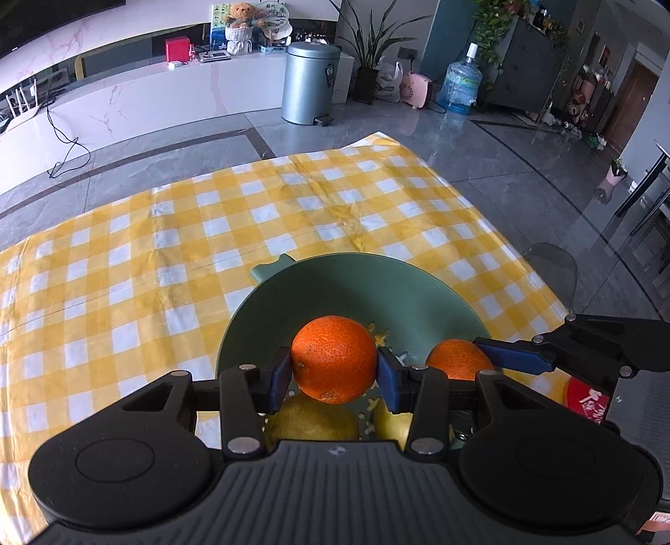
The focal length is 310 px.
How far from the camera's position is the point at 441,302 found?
0.250 metres

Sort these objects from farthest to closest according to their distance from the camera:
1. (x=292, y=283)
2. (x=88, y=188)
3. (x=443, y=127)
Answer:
1. (x=443, y=127)
2. (x=88, y=188)
3. (x=292, y=283)

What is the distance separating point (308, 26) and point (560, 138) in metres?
2.978

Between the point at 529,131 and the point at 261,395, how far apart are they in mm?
3255

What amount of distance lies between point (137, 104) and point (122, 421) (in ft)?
5.264

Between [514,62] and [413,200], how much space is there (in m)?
2.603

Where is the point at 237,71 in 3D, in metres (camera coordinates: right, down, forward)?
(-0.490, -1.029, 1.238)

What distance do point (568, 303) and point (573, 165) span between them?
7.972ft

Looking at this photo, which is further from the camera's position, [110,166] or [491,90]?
[491,90]

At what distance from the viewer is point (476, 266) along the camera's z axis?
0.373 metres

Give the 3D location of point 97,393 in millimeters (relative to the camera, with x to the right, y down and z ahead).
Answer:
(-219, 103, 210)

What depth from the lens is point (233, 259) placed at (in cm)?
32.9

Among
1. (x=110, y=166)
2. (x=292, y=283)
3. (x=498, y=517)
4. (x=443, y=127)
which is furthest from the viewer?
(x=443, y=127)

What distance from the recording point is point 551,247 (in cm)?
64.0

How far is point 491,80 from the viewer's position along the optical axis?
1936 millimetres

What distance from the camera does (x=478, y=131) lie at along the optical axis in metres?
1.872

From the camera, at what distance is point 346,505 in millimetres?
45

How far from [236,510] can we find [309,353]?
0.096 m

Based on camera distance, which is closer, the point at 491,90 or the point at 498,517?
the point at 498,517

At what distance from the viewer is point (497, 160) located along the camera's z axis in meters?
1.612

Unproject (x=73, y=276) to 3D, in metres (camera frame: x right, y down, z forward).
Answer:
(-0.312, -0.004, 0.273)

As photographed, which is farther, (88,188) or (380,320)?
(88,188)

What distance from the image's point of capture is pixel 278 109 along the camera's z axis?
1513 millimetres
